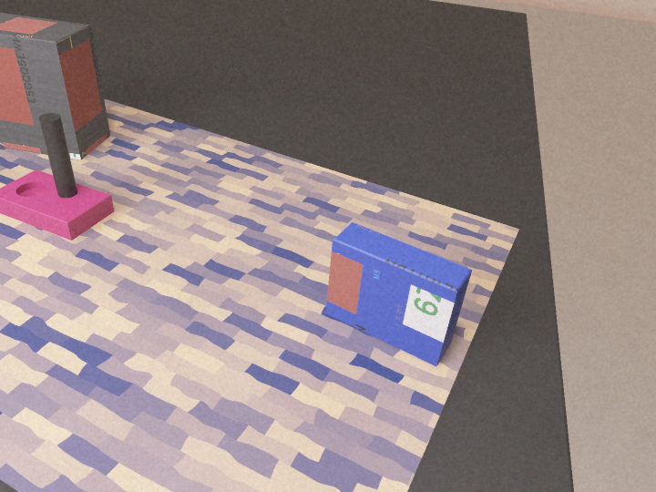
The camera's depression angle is 37 degrees.
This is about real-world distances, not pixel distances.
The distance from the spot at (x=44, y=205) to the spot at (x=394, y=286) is 0.235 metres.
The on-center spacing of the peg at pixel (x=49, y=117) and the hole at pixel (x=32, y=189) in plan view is 0.024 metres.
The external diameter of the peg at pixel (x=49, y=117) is 0.012 metres.
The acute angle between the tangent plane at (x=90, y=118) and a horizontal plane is 90 degrees.
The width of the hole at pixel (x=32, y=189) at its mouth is 0.019 metres.
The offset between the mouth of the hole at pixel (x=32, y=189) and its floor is 0.005 metres.
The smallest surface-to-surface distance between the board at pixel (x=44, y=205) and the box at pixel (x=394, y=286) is 0.170 metres.
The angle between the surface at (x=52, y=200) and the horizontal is 0 degrees.
